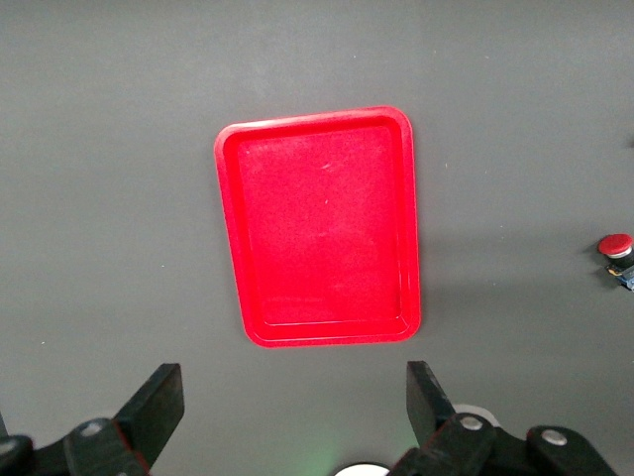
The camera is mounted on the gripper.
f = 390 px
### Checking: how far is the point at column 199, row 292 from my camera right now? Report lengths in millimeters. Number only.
610

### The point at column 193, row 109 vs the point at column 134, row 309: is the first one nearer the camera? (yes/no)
yes

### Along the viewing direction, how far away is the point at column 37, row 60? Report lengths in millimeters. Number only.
538

